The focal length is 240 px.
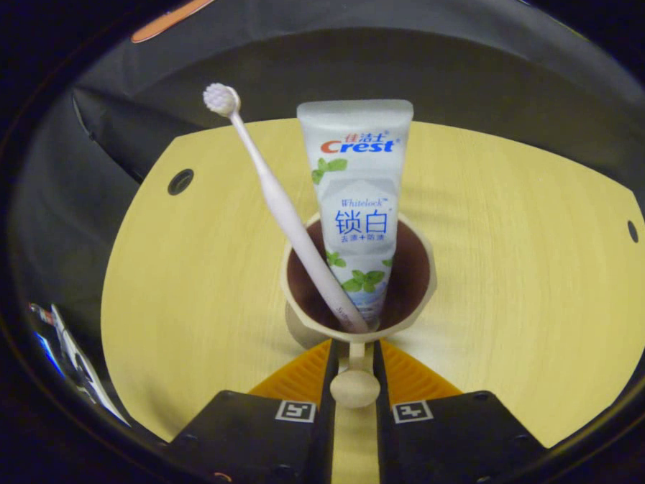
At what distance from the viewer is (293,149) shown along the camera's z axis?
0.34 meters

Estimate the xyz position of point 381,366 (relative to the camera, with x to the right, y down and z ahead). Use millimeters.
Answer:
(27, 71, 98)

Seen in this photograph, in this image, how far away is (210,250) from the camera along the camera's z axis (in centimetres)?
28.1

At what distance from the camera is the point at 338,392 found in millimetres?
80

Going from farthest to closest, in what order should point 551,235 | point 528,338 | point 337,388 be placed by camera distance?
point 551,235, point 528,338, point 337,388

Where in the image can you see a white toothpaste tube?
[358, 195]

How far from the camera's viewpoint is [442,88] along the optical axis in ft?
0.79

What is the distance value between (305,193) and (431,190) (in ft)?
0.53

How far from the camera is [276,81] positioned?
29.0 cm

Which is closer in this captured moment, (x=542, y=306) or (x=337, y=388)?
(x=337, y=388)

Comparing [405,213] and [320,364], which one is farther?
[405,213]

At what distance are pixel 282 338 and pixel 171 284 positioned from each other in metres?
0.19

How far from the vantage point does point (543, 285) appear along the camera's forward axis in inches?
7.02

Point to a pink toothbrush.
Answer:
(277, 198)

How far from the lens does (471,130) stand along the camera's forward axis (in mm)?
303

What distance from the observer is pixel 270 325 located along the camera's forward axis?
0.23 metres

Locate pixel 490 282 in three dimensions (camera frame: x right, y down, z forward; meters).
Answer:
(0.182, 0.051, 0.202)

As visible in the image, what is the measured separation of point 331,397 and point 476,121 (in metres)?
0.46

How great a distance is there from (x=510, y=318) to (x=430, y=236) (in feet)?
0.48
